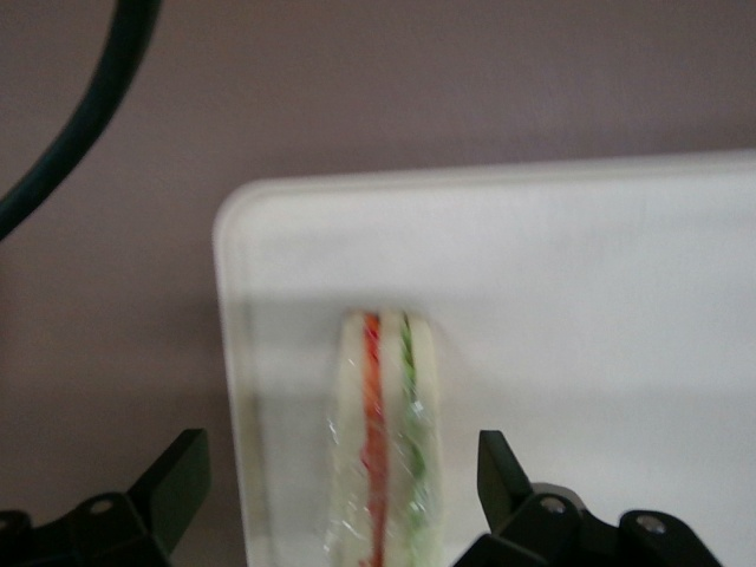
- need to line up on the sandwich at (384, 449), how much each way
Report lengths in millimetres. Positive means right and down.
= (14, 39)
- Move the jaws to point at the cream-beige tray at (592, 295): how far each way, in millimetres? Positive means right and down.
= (127, -35)
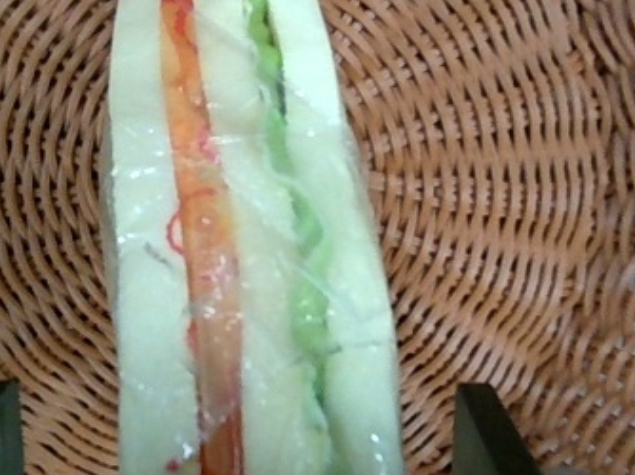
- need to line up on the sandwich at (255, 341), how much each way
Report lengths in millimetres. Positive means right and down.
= (5, -26)
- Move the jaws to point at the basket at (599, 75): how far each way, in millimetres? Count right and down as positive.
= (99, -67)
